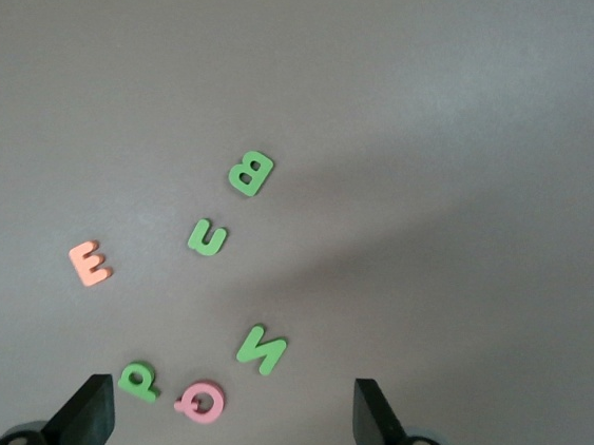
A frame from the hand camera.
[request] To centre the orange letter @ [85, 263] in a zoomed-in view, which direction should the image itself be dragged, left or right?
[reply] right
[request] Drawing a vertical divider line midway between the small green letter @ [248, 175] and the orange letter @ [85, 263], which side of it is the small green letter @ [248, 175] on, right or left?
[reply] right
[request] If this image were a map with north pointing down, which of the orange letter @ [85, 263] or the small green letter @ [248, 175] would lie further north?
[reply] the orange letter
